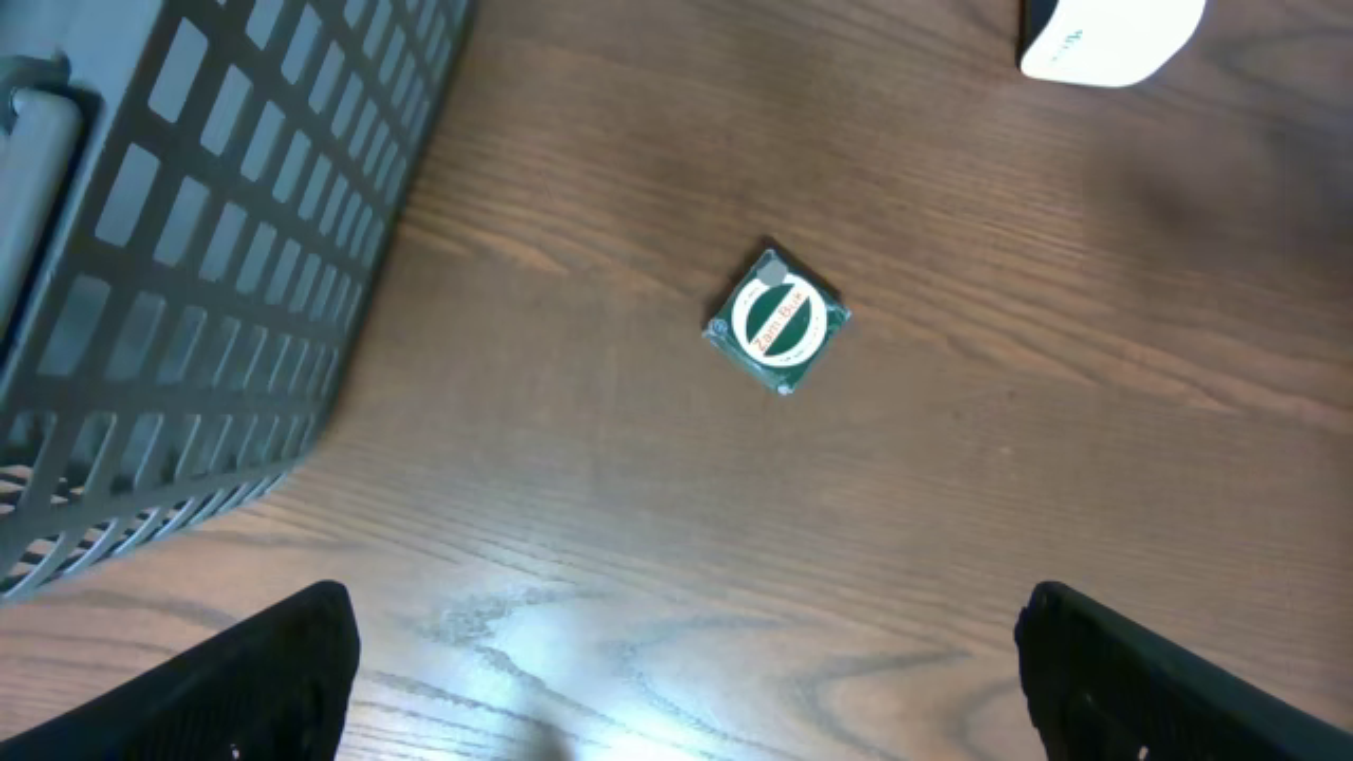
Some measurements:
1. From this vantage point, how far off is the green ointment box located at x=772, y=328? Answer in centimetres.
40.4 cm.
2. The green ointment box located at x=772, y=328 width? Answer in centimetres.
6.5 cm.
